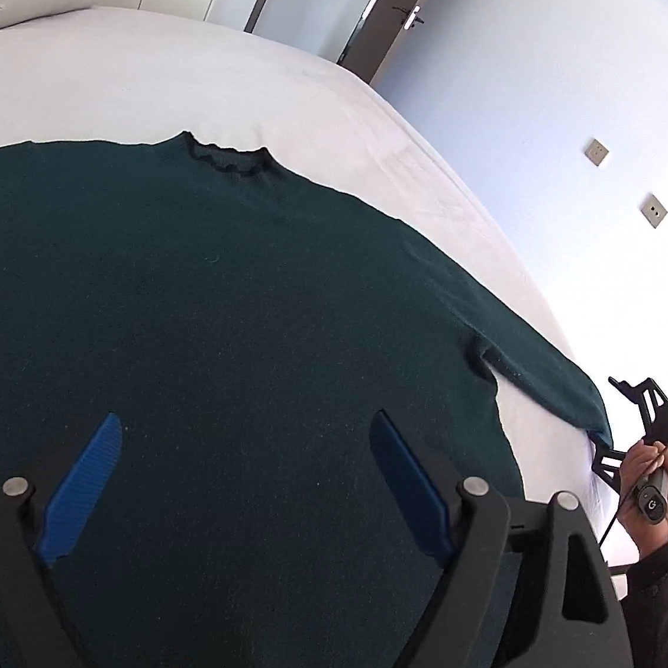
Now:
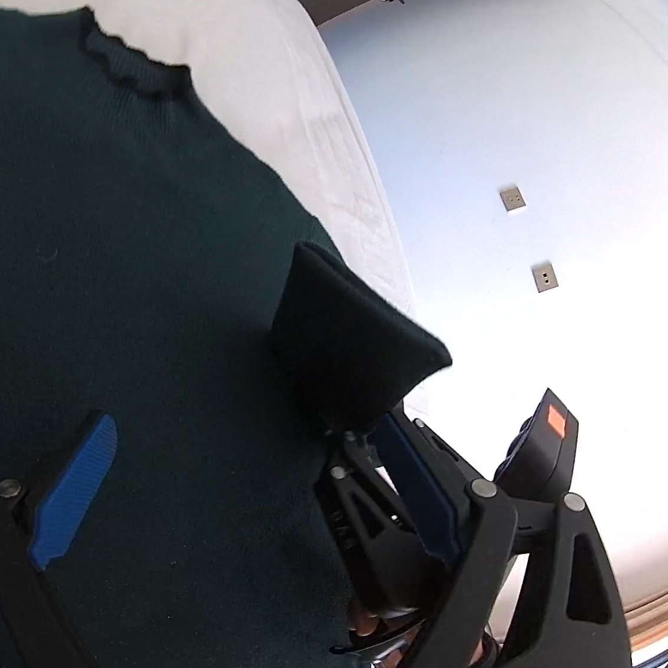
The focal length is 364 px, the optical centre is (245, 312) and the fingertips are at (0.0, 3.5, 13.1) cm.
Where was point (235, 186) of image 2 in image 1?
[328, 211]
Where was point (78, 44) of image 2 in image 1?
[190, 154]
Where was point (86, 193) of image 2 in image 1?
[227, 228]
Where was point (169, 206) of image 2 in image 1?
[282, 228]
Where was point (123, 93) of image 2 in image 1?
[230, 175]
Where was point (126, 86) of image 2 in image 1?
[231, 171]
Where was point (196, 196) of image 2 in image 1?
[299, 220]
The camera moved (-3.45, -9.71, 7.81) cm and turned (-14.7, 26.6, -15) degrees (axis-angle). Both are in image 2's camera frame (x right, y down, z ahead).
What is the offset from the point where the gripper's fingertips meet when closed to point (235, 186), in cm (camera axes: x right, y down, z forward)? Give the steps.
In image 1: (328, 211)
Lens distortion: small
With the camera's turn undone = (328, 211) rotated by (14.7, -26.6, 15) degrees = (196, 107)
Disparity in y = 107 - 186 = -79 px
Pixels from centre = 107 - 312 = -205 px
Depth = (focal length × move down - pixels from centre × move ahead) / disparity = (364 × (-9.71) - (-205) × 7.81) / (-79) = (-3534.44 - (-1601.05)) / (-79) = -1933.39 / (-79) = 24.5 cm
Right of the camera ≈ -0.7 cm
Down from the camera ≈ -8.8 cm
Offset = (right, down, depth) - fingertips = (-0.7, -8.8, 24.5) - (0.0, 3.5, 13.1) = (-0.7, -12.3, 11.4) cm
Would closing now pinch that exact spot? no
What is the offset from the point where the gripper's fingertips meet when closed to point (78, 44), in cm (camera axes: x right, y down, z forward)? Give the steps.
In image 1: (190, 154)
Lens distortion: too large to triangulate
Depth by eye ≈ 16.0 cm
Right of the camera ≈ -10.2 cm
Down from the camera ≈ -16.4 cm
Offset = (right, down, depth) - fingertips = (-10.2, -16.4, 16.0) - (0.0, 3.5, 13.1) = (-10.2, -19.9, 2.9) cm
Would closing now pinch that exact spot? no
